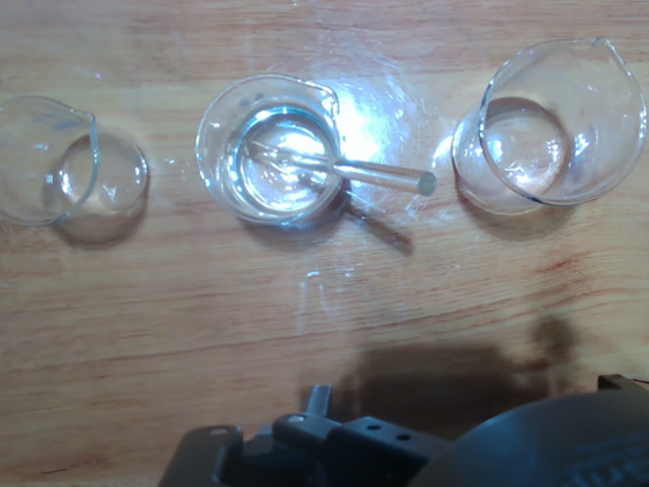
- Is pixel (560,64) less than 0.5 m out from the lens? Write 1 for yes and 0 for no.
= 1
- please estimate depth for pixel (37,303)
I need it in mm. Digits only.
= 442
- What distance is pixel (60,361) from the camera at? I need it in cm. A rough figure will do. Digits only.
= 44
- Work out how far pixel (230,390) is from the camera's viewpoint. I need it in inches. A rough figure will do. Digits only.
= 17
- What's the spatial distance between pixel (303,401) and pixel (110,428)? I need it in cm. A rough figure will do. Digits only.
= 14
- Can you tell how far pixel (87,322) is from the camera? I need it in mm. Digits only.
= 441
